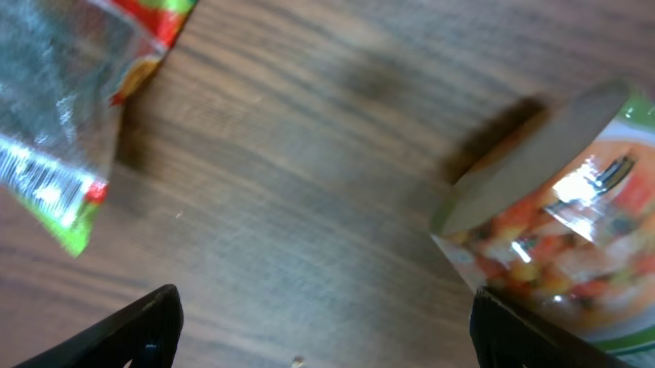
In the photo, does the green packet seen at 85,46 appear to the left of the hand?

Yes.

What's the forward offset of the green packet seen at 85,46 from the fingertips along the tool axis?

Around 0.050 metres.

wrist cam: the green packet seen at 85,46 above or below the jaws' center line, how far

0.067 metres up.

